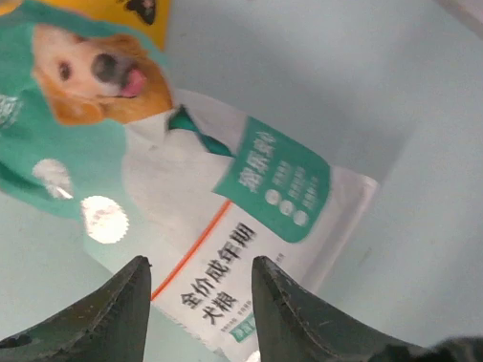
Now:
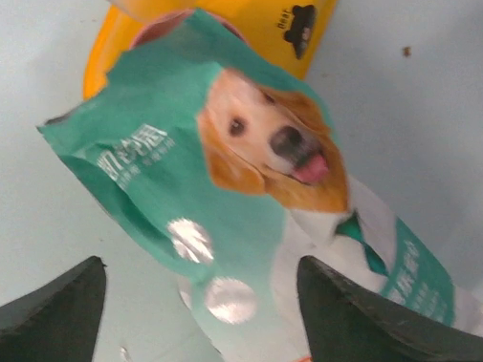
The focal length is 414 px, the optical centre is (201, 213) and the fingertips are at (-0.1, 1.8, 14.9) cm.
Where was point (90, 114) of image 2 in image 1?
out of view
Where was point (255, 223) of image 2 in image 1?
[101, 144]
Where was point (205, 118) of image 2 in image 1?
[40, 73]
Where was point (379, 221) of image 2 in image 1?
[222, 118]
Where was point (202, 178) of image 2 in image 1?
[49, 122]
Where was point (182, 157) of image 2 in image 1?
[30, 111]
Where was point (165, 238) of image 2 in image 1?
[39, 186]
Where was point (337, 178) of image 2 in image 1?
[156, 83]
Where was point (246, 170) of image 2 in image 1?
[85, 105]
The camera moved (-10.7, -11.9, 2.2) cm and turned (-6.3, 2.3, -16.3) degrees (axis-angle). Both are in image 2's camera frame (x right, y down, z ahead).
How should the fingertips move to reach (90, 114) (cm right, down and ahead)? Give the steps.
Match in image 1: out of view, so can't triangulate
Estimated depth ≈ 28.1 cm
Right of the camera = (x - centre x) · depth / focal length = (90 - 201) · 28.1 / 414 = -7.5 cm
Down from the camera = (y - centre y) · depth / focal length = (114 - 213) · 28.1 / 414 = -6.7 cm
From the fingertips = (right, down, depth) - fingertips = (-7.5, -6.7, 28.1) - (-0.1, 1.8, 14.9) = (-7.4, -8.5, 13.2) cm
Between the fingers? no
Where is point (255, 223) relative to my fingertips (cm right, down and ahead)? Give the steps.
Match in image 1: (101, 144)
Lens distortion: small
With the camera's turn undone = (101, 144) rotated by (6.3, -2.3, 16.3) degrees = (111, 67)
Shift in y = 67 - 223 = -156 px
Pixels from centre = 67 - 213 = -146 px
Depth = (focal length · move down - pixels from centre · move ahead) / shift = (414 · (-11.9) - (-146) · 2.2) / (-156) = (-4926.6 - (-321.2)) / (-156) = -4605.4 / (-156) = 29.5 cm
Right of the camera = (x - centre x) · depth / focal length = (255 - 201) · 29.5 / 414 = 3.8 cm
Down from the camera = (y - centre y) · depth / focal length = (223 - 213) · 29.5 / 414 = 0.7 cm
From the fingertips = (right, down, depth) - fingertips = (3.8, 0.7, 29.5) - (-0.1, 1.8, 14.9) = (3.9, -1.1, 14.6) cm
Between the fingers? no
